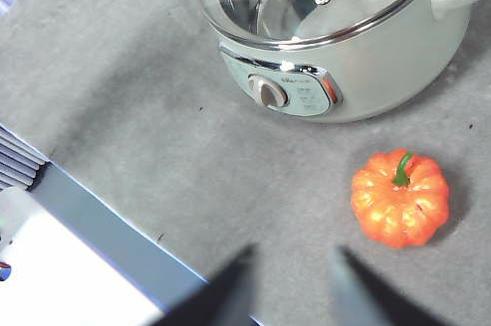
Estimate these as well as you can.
- the pot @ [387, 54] above/below tool axis (wrist cam): up by 2.7 centimeters
- lateral correction for the pumpkin: right
- lateral move to align with the pot: right by 7.4 centimeters
- the pot forward separation from the fingertips along the gripper's axis: 25.1 centimeters
- end effector to the pumpkin axial: 20.5 centimeters
